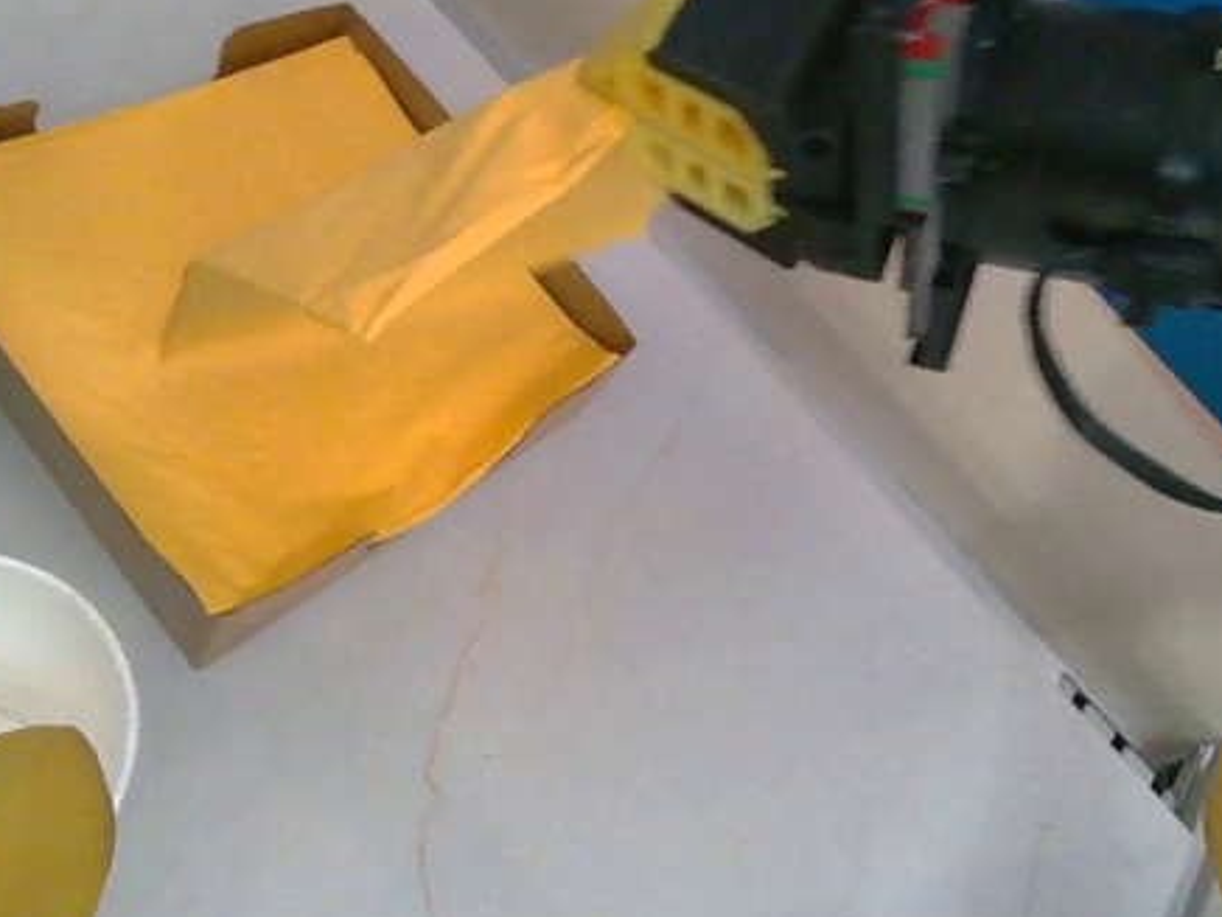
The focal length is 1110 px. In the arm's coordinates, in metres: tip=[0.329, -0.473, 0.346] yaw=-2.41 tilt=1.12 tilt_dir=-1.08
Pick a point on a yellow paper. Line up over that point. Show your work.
Yellow paper: at (295, 441)
Spot straight below the gripper: below the image
Error right in the image ≈ -0.008 m
Error up in the image ≈ 0.184 m
Image right, in the arm's axes = (cos(yaw), sin(yaw)) = (cos(-2.41), sin(-2.41)) = (-0.744, -0.668)
Image up, in the arm's axes = (-sin(yaw), cos(yaw)) = (0.668, -0.744)
Move = error right * image right + error up * image up = -0.008 * (-0.744, -0.668) + 0.184 * (0.668, -0.744) = (0.129, -0.132) m
Target = tip + move = (0.329, -0.473) + (0.129, -0.132) = (0.458, -0.605) m
Distance to move = sqrt(0.129^2 + (-0.132)^2) = 0.185 m
Lined up already (within 0.02 m)? 0.185 >= 0.02, so no
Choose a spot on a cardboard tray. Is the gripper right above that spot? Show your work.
Cardboard tray: at (208, 637)
Spot straight below the gripper: below the image
Error right in the image ≈ -0.022 m
Error up in the image ≈ 0.110 m
Image right, in the arm's axes = (cos(yaw), sin(yaw)) = (cos(-2.41), sin(-2.41)) = (-0.744, -0.668)
Image up, in the arm's axes = (-sin(yaw), cos(yaw)) = (0.668, -0.744)
Move = error right * image right + error up * image up = -0.022 * (-0.744, -0.668) + 0.110 * (0.668, -0.744) = (0.090, -0.067) m
Target = tip + move = (0.329, -0.473) + (0.090, -0.067) = (0.419, -0.540) m
Distance to move = sqrt(0.090^2 + (-0.067)^2) = 0.112 m
Lined up (within 0.02 m)? 0.112 >= 0.02, so no
